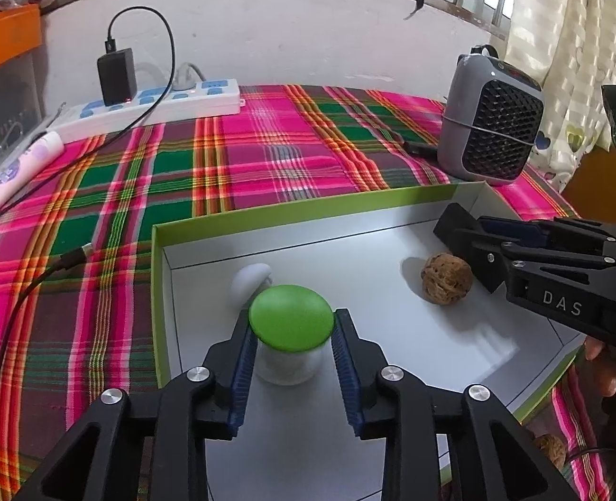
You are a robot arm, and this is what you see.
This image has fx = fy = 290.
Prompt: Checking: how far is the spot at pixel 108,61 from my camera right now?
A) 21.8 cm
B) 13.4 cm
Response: A) 21.8 cm

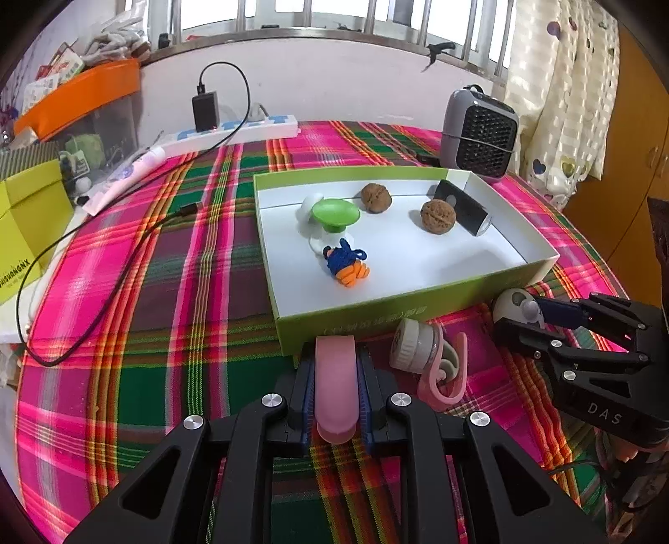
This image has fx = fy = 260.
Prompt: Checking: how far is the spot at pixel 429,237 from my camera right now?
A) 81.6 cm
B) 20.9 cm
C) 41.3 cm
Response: B) 20.9 cm

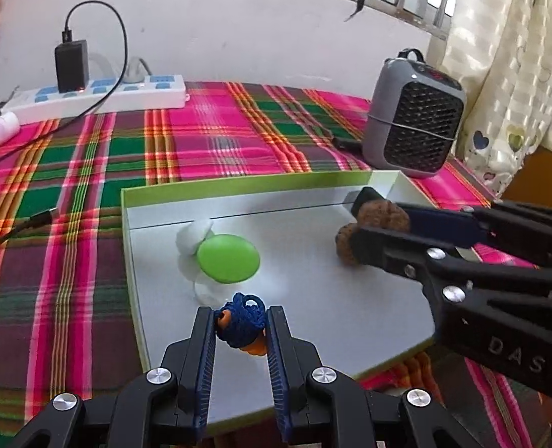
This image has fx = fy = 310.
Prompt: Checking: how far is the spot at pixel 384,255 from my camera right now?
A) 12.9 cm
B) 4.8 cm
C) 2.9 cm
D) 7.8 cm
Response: A) 12.9 cm

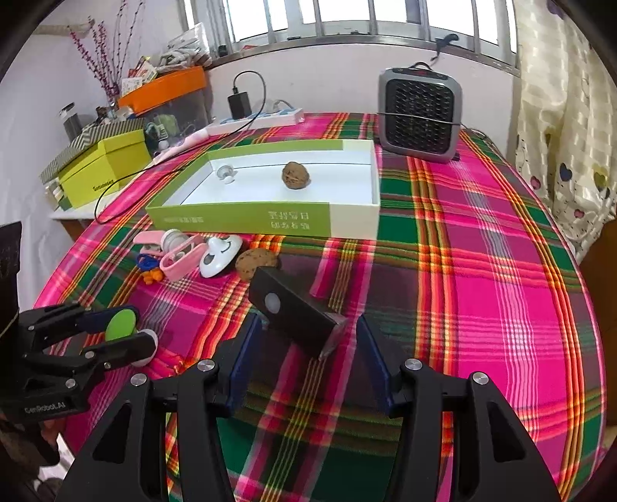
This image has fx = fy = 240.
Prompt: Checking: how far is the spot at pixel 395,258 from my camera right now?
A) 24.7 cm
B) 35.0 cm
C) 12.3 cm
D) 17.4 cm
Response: D) 17.4 cm

